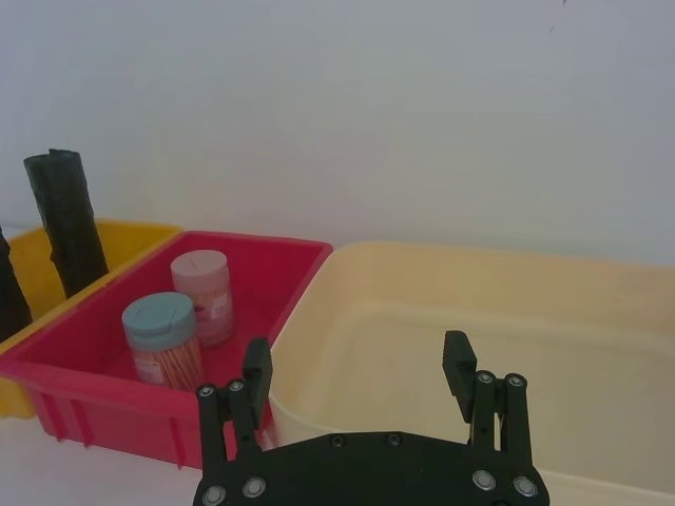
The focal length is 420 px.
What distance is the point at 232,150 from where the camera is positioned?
1.759ft

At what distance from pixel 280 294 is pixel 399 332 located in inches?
5.62

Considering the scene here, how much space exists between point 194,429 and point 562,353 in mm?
325

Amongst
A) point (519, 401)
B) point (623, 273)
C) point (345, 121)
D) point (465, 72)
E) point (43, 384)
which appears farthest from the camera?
point (345, 121)

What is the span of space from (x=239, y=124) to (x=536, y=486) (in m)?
0.503

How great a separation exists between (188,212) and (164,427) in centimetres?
38.2

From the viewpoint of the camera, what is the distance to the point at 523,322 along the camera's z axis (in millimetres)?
423

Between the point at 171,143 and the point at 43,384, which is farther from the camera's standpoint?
the point at 171,143

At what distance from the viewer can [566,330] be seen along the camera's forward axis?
0.411m

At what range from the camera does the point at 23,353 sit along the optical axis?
287 millimetres

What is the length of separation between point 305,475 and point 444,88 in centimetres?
43.6

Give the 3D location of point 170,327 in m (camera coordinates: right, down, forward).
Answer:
(-0.117, 0.053, 0.290)

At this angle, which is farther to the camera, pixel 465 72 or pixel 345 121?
pixel 345 121

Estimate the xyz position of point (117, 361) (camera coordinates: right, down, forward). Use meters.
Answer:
(-0.199, 0.099, 0.374)

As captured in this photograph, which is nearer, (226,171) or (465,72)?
(465,72)

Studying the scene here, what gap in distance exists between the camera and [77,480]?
0.274 meters

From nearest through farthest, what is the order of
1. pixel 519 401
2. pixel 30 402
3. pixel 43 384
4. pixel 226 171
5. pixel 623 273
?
pixel 519 401
pixel 43 384
pixel 30 402
pixel 623 273
pixel 226 171

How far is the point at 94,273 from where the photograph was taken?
1.494 ft

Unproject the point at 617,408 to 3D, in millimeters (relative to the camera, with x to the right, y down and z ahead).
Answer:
(222, 124, 327)

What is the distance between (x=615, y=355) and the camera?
0.382 meters

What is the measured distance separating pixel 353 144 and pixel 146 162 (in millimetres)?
295

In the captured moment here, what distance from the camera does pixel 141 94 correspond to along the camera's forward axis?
0.533 m

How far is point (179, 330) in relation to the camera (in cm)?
29.6
